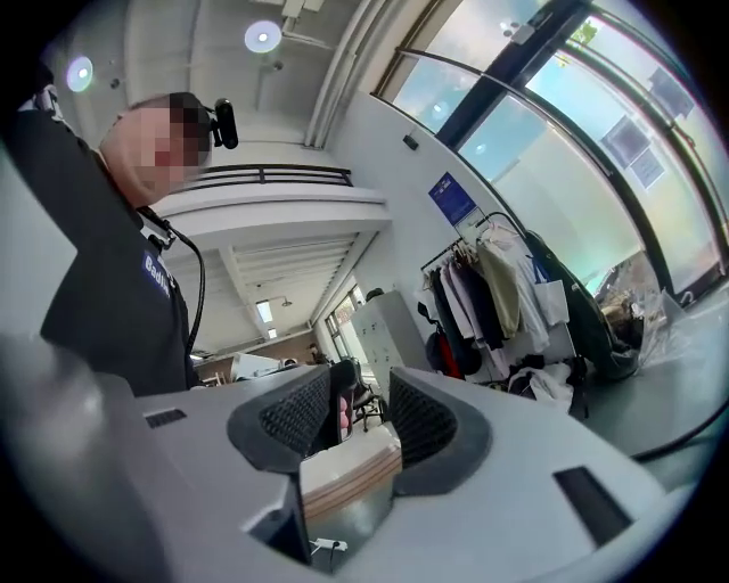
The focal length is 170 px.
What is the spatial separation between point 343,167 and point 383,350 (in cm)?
307.8

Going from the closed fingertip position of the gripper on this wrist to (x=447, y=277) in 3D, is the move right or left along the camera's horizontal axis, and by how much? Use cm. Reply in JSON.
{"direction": "right", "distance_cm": 69.3}

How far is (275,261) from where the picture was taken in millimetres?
2359

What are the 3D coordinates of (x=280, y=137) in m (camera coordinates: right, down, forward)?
(-1.477, -2.774, 2.451)

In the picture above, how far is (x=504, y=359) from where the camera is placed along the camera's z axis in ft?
3.320

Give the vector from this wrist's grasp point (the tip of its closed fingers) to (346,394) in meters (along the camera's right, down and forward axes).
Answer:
(-0.007, 0.068, 0.064)

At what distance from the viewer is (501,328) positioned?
846mm

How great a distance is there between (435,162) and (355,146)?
157.6 cm

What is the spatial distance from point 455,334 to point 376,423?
7.495 feet

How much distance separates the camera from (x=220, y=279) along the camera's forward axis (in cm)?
212.3

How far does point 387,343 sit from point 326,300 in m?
2.806

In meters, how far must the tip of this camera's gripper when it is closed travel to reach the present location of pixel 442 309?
1.376

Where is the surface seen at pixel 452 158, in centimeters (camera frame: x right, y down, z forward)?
(86.0, -117.0, 126.3)

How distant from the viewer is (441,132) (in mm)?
1419

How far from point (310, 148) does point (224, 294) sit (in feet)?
10.359

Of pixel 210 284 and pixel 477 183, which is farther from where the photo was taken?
pixel 210 284

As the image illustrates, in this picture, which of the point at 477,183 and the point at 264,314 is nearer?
the point at 477,183

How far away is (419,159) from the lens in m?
1.540

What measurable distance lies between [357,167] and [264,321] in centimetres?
348.4

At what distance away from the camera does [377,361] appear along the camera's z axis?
7.550 ft

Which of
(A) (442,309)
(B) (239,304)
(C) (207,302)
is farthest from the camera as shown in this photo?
(B) (239,304)

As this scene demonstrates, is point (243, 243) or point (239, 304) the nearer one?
point (243, 243)

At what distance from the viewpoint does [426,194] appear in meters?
1.605

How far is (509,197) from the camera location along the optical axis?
1199 mm

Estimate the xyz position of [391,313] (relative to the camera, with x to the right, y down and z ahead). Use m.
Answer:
(0.390, 0.354, 2.091)

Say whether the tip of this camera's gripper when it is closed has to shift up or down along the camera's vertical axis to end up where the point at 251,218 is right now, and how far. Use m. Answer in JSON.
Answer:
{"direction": "up", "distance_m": 0.662}

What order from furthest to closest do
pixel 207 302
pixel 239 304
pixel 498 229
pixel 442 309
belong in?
pixel 239 304 > pixel 207 302 > pixel 442 309 > pixel 498 229
